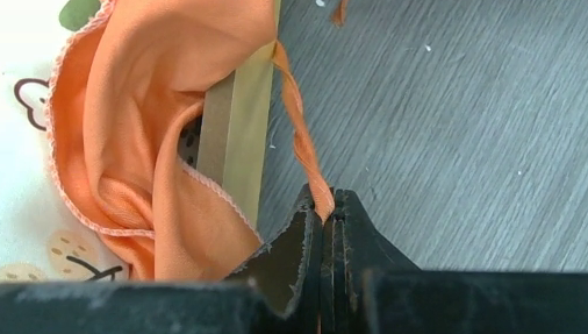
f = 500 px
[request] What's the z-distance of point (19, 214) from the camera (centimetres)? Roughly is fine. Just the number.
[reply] 13
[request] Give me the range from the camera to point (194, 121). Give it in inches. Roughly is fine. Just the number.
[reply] 6
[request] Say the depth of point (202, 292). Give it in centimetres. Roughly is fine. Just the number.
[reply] 4
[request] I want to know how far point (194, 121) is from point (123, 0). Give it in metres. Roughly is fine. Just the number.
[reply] 0.04
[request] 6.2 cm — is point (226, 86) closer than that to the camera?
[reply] no
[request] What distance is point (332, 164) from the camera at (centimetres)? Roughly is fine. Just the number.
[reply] 25
